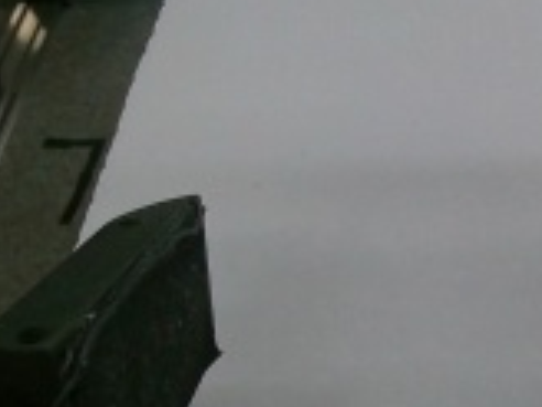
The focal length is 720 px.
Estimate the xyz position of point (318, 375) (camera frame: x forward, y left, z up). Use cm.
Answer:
(14.2, -1.0, -3.4)

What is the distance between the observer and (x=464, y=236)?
0.153 m

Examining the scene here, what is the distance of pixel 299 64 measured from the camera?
7.86 inches

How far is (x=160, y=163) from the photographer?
0.189m

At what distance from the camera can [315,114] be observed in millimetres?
187

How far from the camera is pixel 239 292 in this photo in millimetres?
159

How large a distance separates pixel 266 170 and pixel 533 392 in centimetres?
8.3

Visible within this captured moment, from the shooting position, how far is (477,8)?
19.7 centimetres

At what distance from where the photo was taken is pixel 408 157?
0.560 feet

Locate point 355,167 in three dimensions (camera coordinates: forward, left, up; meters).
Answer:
(0.173, -0.021, 0.009)

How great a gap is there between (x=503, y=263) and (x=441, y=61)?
2.57 inches

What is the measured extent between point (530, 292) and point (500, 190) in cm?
2.8

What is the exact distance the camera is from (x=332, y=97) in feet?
0.618

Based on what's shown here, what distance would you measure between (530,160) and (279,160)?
6.1cm

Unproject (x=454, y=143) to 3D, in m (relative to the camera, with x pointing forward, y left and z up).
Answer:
(0.169, -0.044, 0.014)

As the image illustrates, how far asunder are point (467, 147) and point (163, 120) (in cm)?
8.0

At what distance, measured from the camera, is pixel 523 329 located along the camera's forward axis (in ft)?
0.447

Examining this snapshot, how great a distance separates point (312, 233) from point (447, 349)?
4.2 centimetres
